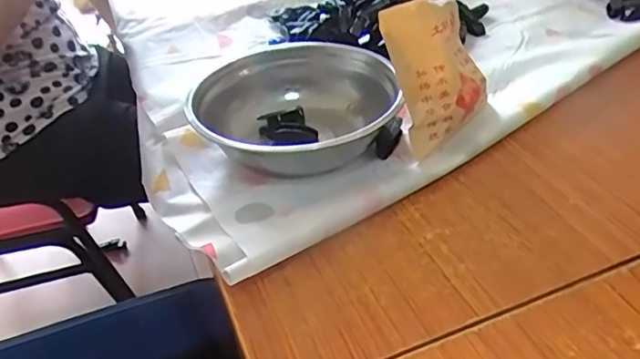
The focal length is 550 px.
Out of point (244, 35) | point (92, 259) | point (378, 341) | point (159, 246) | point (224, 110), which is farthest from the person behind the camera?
point (159, 246)

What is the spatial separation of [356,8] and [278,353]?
0.459 m

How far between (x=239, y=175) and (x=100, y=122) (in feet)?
1.393

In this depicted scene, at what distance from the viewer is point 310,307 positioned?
40.2 centimetres

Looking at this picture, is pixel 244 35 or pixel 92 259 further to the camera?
pixel 92 259

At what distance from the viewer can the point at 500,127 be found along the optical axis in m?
0.545

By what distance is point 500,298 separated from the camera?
1.308 ft

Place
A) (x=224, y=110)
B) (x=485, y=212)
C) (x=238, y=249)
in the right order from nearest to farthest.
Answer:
(x=238, y=249) < (x=485, y=212) < (x=224, y=110)

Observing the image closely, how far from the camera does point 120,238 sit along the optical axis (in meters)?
1.244

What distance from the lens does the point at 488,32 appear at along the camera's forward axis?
72.2cm

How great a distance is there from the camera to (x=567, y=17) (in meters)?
0.733

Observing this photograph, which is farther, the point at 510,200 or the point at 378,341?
the point at 510,200

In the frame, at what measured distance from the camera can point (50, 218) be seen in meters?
0.869

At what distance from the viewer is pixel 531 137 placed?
0.537m

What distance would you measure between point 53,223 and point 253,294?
0.605 m

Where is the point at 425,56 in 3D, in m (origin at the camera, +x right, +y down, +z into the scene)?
(0.094, -0.109, 0.489)

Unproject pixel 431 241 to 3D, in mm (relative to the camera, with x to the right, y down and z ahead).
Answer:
(91, 50, 447)

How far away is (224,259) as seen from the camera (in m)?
0.404

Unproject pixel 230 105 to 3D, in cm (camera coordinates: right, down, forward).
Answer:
(-9.3, -7.7, 56.7)

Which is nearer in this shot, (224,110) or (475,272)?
(475,272)

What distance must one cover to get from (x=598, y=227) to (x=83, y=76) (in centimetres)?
73.4

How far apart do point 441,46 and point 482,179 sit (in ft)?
0.416

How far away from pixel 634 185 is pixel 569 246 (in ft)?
0.352
